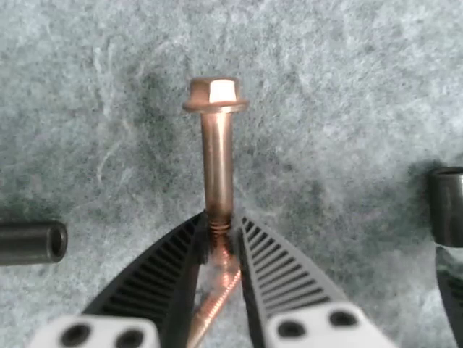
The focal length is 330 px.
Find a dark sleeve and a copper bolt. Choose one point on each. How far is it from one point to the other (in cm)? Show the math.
Dark sleeve: pixel (32, 241), depth ≈ 13.3 cm
Copper bolt: pixel (218, 155), depth ≈ 10.4 cm
Difference in the image plane ≈ 8.3 cm
Depth difference = 13.3 − 10.4 = 2.9 cm
Straight-line distance = √(difference in the image plane² + depth difference²) = √(8.3² + 2.9²) = 8.8 cm
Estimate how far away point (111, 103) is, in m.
0.14
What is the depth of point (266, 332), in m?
0.07
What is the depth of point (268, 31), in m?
0.14
